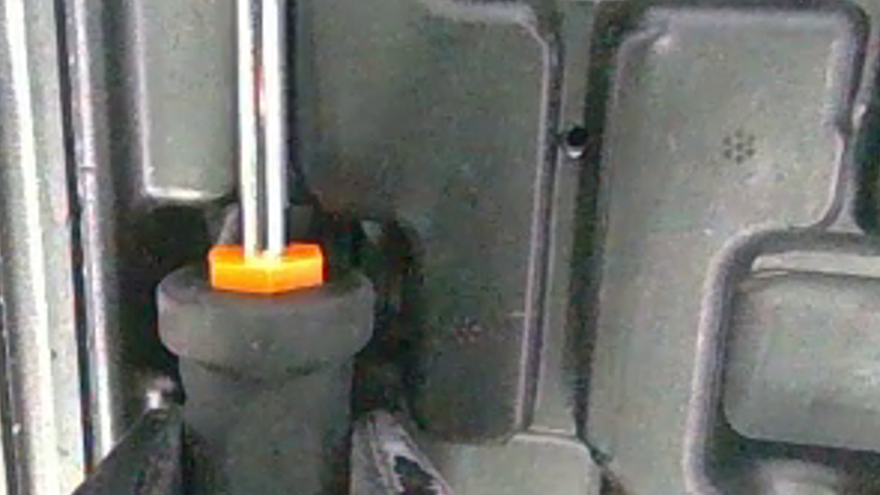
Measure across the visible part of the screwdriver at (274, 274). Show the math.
True span ≈ 2.2 cm
Edges: (171, 274), (359, 274)
Span in pixels = 359 − 171 = 188 px
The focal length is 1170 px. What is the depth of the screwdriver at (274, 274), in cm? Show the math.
Depth = focal length × true span / span in pixels = 1170 × 2.2 / 188 = 13.7 cm
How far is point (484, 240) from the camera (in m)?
0.13
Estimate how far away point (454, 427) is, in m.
0.14
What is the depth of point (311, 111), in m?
0.13
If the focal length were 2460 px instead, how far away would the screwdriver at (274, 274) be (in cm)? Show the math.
Depth = focal length × true span / span in pixels = 2460 × 2.2 / 188 = 28.8 cm
